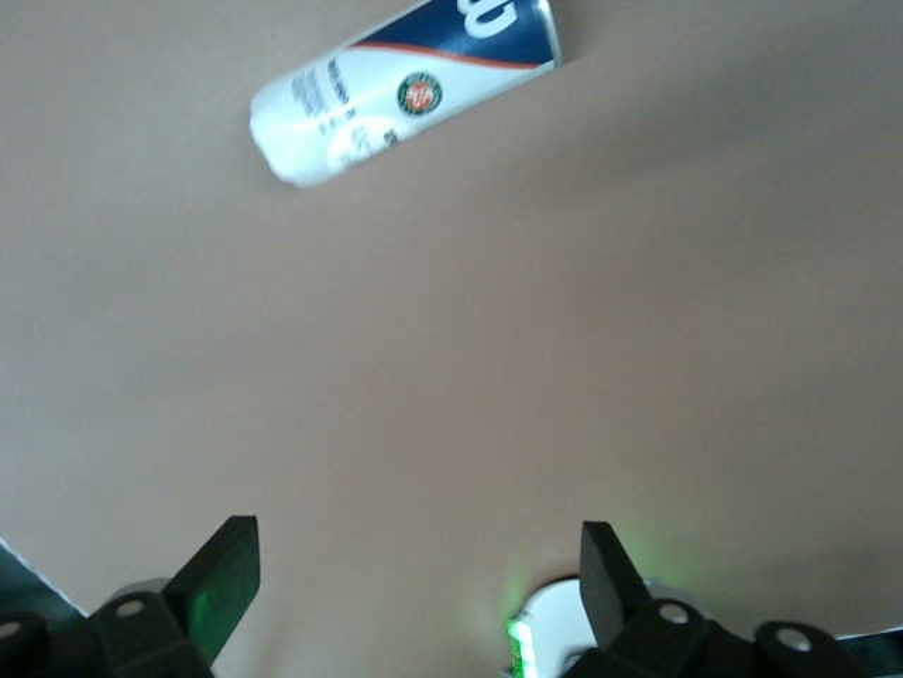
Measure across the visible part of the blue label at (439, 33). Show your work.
Physical size ~ 11.0 cm
Opposite edges: (374, 33), (546, 33)
Size in the image = 546 - 374 = 172 px
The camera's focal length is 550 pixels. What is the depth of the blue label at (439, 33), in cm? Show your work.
Distance from the camera = focal length * physical size / size in the image = 550 * 11.0 / 172 = 35.2 cm
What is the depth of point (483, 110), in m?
0.42
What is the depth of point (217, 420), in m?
0.58
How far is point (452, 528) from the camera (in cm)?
65.5
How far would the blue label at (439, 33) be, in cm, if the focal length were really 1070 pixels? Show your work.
Distance from the camera = focal length * physical size / size in the image = 1070 * 11.0 / 172 = 68.4 cm
